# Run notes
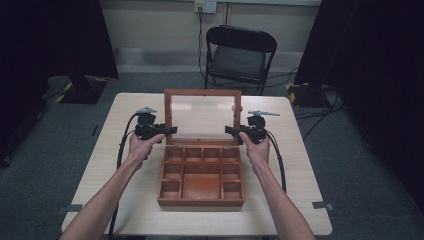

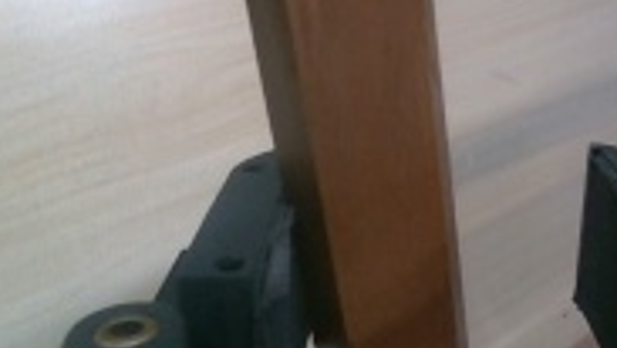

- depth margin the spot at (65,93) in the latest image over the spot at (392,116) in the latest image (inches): 5.4
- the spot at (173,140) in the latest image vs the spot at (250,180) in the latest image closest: spot at (250,180) in the latest image
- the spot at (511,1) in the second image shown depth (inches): 3.7
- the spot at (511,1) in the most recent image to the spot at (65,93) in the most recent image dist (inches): 6.0
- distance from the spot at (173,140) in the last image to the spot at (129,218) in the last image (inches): 1.1
